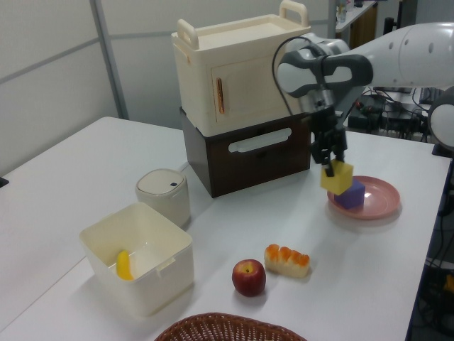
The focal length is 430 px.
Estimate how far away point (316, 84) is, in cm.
89.3
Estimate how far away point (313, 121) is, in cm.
108.3
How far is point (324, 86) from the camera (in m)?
0.880
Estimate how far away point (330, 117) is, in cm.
107.3
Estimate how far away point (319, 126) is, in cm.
107.8
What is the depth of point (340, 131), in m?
1.147
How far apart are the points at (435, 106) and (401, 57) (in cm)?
12.6
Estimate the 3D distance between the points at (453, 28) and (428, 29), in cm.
4.2
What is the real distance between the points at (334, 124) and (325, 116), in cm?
3.4
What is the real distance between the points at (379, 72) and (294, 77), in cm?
19.5
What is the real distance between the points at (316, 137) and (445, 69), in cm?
43.7
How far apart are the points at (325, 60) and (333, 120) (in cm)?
25.4
